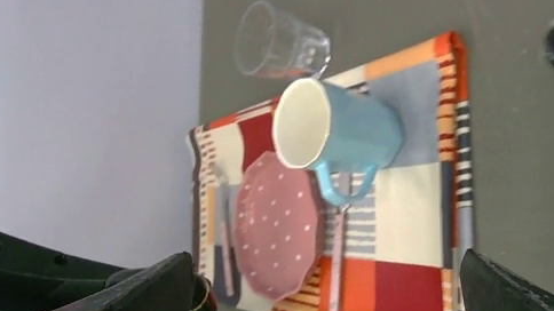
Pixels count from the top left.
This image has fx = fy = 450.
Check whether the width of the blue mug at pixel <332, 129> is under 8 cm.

no

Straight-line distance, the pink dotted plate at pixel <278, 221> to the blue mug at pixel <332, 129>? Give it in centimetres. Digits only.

25.0

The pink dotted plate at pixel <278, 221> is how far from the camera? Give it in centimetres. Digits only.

59.9

